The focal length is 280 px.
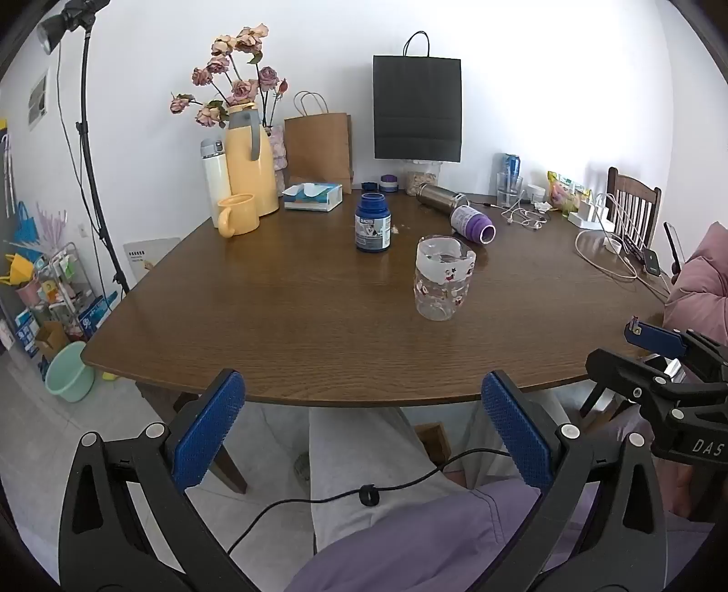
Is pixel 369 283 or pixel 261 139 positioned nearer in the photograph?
pixel 369 283

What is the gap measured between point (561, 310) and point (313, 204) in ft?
1.977

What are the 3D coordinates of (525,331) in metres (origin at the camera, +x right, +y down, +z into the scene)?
(0.215, 0.053, 0.322)

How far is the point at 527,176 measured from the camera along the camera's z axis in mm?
844

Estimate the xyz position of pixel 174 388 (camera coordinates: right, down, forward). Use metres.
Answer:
(-0.215, 0.111, 0.256)

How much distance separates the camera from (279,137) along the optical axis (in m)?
0.739

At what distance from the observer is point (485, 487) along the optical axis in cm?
21.2

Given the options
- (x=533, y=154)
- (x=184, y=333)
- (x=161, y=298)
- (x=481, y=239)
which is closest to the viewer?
(x=184, y=333)

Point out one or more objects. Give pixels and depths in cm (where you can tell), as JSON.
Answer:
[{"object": "chair", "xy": [632, 205]}, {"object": "yellow mug", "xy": [237, 215], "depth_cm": 56.4}, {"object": "blue pill bottle", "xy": [373, 223], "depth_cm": 46.6}, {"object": "clear glass cup", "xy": [442, 279]}, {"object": "steel flask", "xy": [440, 196], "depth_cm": 66.7}, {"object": "purple-capped bottle", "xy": [473, 223], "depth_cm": 50.6}]

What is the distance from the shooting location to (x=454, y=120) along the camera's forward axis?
647 millimetres

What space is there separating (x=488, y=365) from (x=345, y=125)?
76.7 cm

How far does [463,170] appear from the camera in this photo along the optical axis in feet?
2.819

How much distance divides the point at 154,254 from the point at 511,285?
1386 mm

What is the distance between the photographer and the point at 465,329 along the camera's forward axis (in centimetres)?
33.2

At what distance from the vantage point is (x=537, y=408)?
0.072m

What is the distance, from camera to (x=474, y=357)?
11.48 inches

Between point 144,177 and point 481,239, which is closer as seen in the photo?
point 481,239

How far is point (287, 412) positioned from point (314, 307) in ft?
2.861
